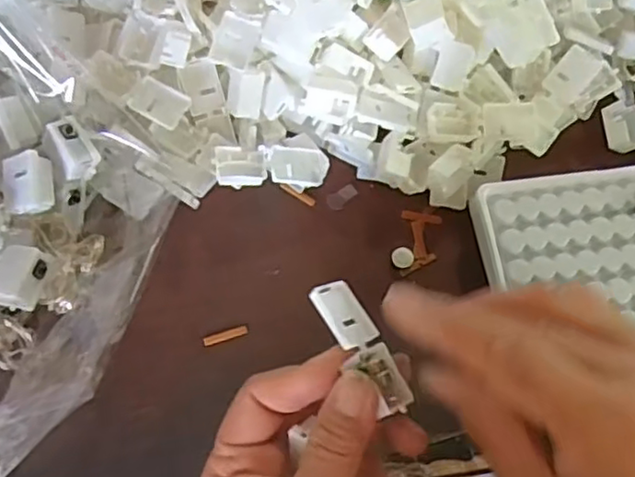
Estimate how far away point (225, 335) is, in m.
0.331
